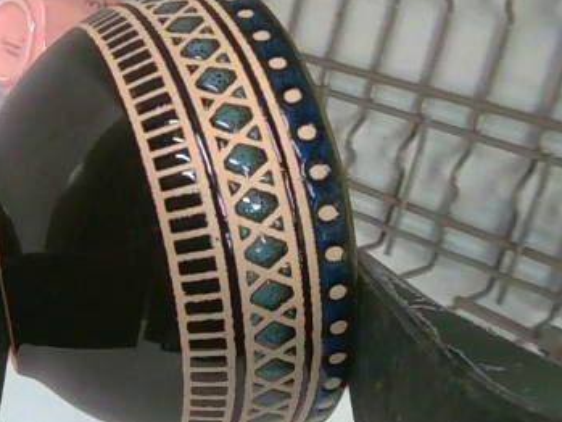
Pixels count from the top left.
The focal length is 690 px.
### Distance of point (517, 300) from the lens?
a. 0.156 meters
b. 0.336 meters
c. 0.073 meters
b

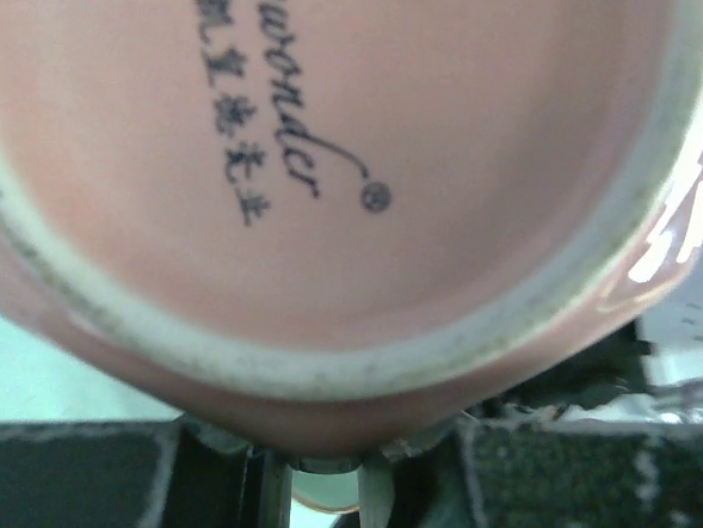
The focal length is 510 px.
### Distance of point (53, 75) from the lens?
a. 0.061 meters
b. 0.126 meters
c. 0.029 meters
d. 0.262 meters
a

